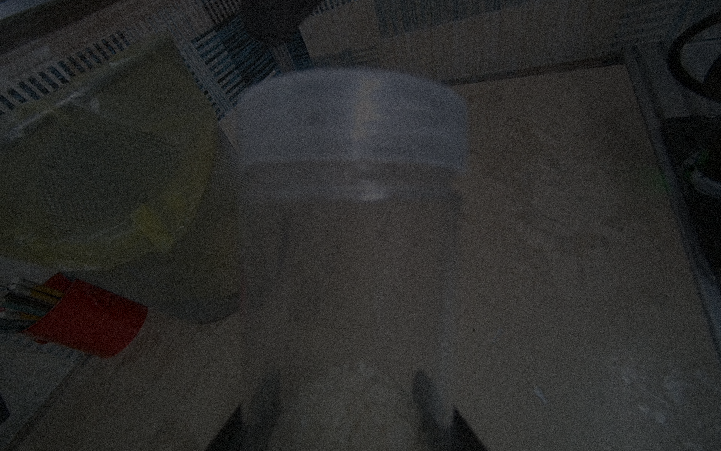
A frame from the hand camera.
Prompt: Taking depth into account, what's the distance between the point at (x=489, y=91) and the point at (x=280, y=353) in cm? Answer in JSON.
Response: {"value_cm": 54.1}

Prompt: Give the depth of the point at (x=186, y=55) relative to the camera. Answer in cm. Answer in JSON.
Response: {"value_cm": 53.5}

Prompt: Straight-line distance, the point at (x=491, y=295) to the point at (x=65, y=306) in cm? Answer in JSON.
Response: {"value_cm": 53.1}

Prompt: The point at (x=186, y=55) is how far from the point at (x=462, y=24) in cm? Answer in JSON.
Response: {"value_cm": 57.5}

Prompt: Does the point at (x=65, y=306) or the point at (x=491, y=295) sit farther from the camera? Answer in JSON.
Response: {"value": "point at (x=65, y=306)"}

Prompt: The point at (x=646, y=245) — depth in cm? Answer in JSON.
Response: {"value_cm": 24.9}

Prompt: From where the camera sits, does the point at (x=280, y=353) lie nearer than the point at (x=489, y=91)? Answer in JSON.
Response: {"value": true}

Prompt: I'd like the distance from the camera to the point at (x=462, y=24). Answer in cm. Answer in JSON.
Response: {"value_cm": 50.9}

